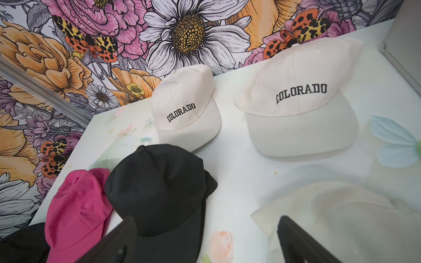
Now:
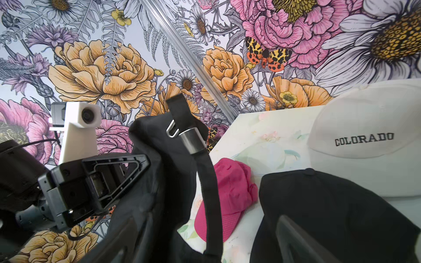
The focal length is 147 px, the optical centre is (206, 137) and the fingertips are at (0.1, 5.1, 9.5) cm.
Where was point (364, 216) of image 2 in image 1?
[176, 166]
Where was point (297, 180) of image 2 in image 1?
[132, 160]
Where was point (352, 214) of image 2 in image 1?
[168, 169]
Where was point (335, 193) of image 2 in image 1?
[157, 158]
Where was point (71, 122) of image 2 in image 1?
out of view
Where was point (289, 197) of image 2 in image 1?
[125, 179]
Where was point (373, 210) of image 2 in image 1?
[179, 160]
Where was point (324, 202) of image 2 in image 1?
[150, 169]
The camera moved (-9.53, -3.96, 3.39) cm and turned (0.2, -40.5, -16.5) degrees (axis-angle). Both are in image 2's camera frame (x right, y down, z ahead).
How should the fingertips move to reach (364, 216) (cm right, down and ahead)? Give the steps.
Same point in image 1: (176, 166)
Lens distortion: small
Without the rotation = (176, 166) rotated by (-0.2, 40.5, 16.5) degrees = (277, 175)
Disparity in x = 277 - 364 = -87 px
Pixels from centre = 277 - 206 = 71 px
Depth = (focal length * move right - pixels from centre * move ahead) / disparity = (147 * (-9.53) - 71 * 3.39) / (-87) = (-1400.91 - 240.69) / (-87) = -1641.6 / (-87) = 18.9 cm
Right of the camera: about 20.4 cm
Down from the camera: about 9.5 cm
From the fingertips = (right, down, depth) - fingertips = (20.4, 9.5, 18.9) - (0.1, 5.1, 9.5) = (20.3, 4.4, 9.4) cm
Would closing now pinch that exact spot? no
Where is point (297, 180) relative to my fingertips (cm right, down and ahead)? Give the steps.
Same point in image 1: (132, 160)
Lens distortion: small
Without the rotation = (132, 160) rotated by (-0.2, 40.5, 16.5) degrees = (237, 153)
Disparity in x = 237 - 297 = -60 px
Pixels from centre = 237 - 206 = 31 px
Depth = (focal length * move right - pixels from centre * move ahead) / disparity = (147 * (-9.53) - 31 * 3.39) / (-60) = (-1400.91 - 105.09) / (-60) = -1506 / (-60) = 25.1 cm
Right of the camera: about 15.6 cm
Down from the camera: about 6.7 cm
From the fingertips = (right, down, depth) - fingertips = (15.6, 6.7, 25.1) - (0.1, 5.1, 9.5) = (15.5, 1.6, 15.6) cm
Would closing now pinch that exact spot? no
